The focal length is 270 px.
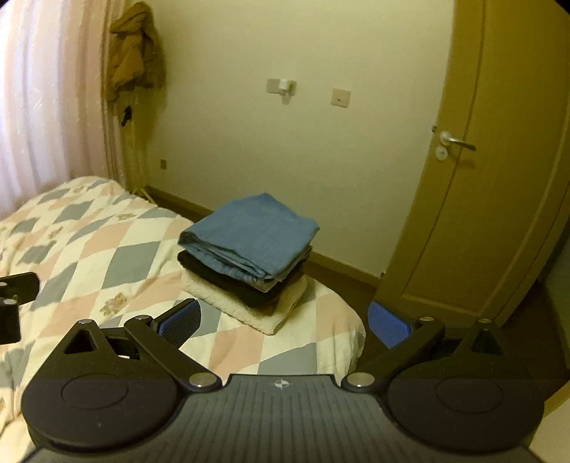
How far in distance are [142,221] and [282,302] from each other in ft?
1.75

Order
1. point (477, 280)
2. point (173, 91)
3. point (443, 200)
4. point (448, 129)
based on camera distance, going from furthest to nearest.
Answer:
point (173, 91) > point (477, 280) > point (443, 200) > point (448, 129)

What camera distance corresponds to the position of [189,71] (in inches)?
59.04

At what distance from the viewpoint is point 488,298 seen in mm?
1120

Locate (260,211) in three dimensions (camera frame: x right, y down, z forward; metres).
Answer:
(-0.059, -0.080, 0.658)

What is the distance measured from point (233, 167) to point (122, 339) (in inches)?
69.86

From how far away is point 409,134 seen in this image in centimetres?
116.4

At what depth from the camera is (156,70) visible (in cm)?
145.2

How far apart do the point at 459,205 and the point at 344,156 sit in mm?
670

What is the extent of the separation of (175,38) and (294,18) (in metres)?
0.94

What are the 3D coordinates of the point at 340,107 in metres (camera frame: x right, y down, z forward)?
(0.291, -0.712, 1.250)

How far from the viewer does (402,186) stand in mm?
1308

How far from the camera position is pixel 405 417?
4.2cm

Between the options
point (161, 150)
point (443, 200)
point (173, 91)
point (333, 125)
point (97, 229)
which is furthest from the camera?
point (161, 150)

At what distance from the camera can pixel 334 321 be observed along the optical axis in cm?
61.5

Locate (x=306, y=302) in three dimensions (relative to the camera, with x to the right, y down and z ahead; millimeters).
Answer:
(55, 149, 663)

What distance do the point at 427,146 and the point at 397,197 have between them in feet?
1.08

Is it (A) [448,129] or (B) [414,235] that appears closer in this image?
(A) [448,129]

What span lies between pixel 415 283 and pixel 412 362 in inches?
51.35

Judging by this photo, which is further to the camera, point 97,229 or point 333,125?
point 333,125

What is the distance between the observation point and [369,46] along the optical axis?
3.329 ft

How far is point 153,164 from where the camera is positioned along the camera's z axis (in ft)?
6.88

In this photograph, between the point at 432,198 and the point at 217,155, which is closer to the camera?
the point at 432,198
